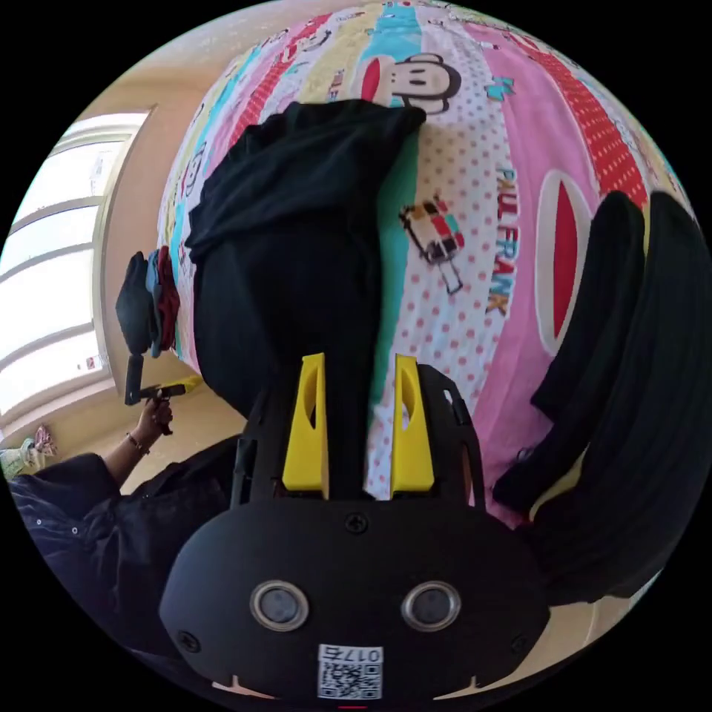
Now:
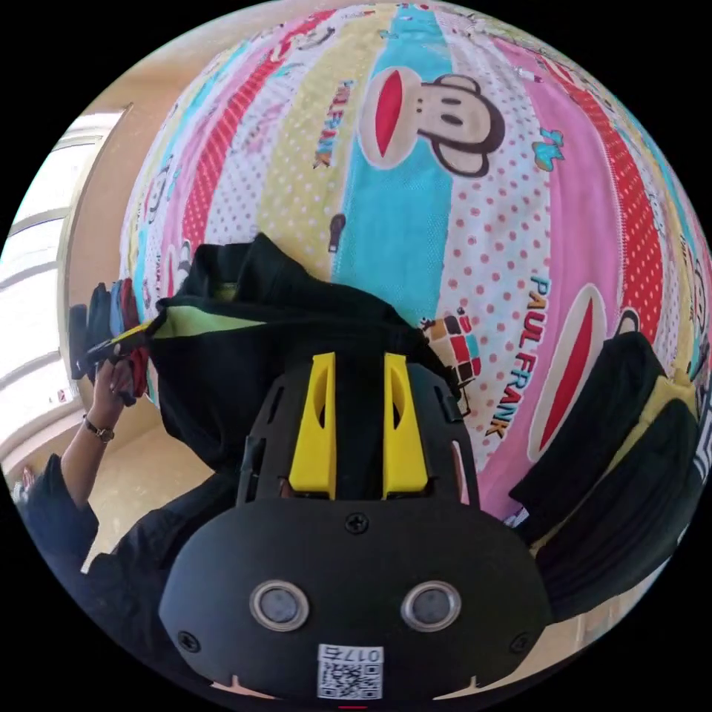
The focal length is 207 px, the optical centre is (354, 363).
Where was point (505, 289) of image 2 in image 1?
[473, 178]
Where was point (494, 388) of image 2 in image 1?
[482, 259]
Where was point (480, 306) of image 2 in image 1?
[454, 192]
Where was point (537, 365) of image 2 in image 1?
[521, 235]
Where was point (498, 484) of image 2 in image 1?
[516, 385]
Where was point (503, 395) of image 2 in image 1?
[494, 267]
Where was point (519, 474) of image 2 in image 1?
[538, 371]
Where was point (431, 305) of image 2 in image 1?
[410, 196]
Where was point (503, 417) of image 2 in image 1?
[500, 291]
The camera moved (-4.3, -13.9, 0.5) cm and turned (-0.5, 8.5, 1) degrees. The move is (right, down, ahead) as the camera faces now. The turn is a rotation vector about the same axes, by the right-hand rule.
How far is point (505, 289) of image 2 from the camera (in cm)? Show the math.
Same point in image 1: (473, 178)
Lens distortion: too large to triangulate
Depth: about 16.5 cm
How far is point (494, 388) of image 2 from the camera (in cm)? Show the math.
Same point in image 1: (482, 259)
Lens distortion: too large to triangulate
Depth: about 19.1 cm
